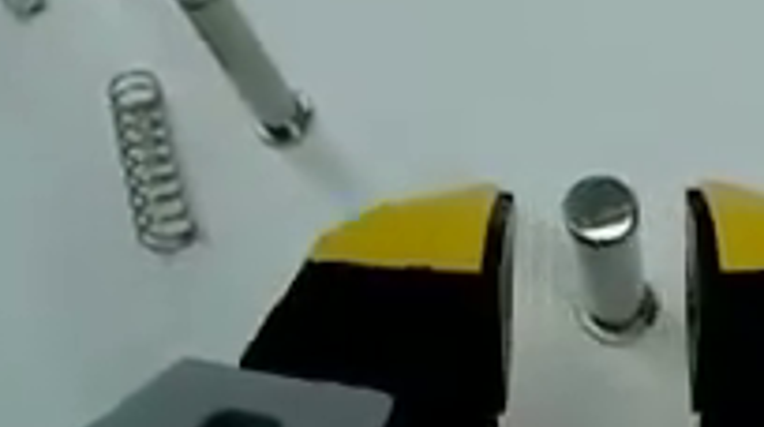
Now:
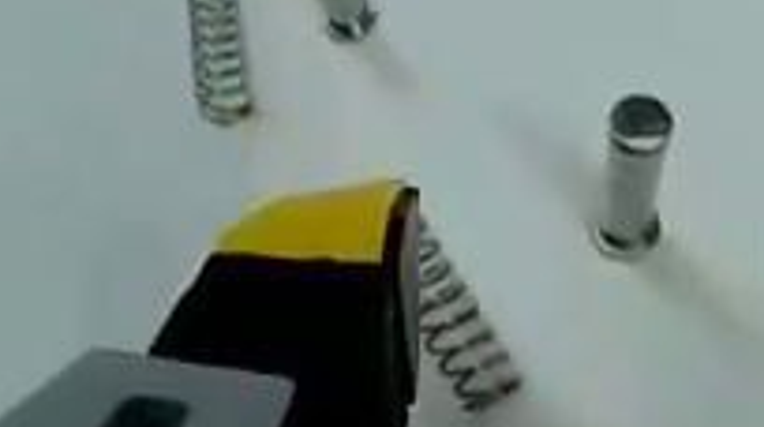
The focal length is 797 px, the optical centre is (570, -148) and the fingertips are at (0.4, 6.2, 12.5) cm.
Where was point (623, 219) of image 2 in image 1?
[610, 307]
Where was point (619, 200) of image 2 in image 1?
[600, 292]
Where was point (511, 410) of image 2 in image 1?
out of view
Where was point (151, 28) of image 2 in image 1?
[84, 156]
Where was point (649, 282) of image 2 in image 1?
[650, 360]
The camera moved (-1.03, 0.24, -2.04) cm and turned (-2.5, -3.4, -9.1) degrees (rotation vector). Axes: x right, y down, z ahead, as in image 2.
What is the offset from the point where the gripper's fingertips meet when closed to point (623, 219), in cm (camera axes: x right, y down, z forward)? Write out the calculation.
In image 1: (610, 307)
Lens distortion: too large to triangulate
Depth: about 15.9 cm
Right of the camera: about 1.1 cm
Down from the camera: about 7.9 cm
From the fingertips = (right, down, depth) - fingertips = (1.1, 7.9, 15.9) - (0.4, 6.2, 12.5) = (0.7, 1.7, 3.4) cm
Between the fingers? no
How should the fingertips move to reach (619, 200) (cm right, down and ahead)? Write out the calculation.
In image 1: (600, 292)
Lens distortion: too large to triangulate
Depth: about 15.2 cm
Right of the camera: about 1.0 cm
Down from the camera: about 7.1 cm
From the fingertips = (right, down, depth) - fingertips = (1.0, 7.1, 15.2) - (0.4, 6.2, 12.5) = (0.6, 0.9, 2.7) cm
Between the fingers? no
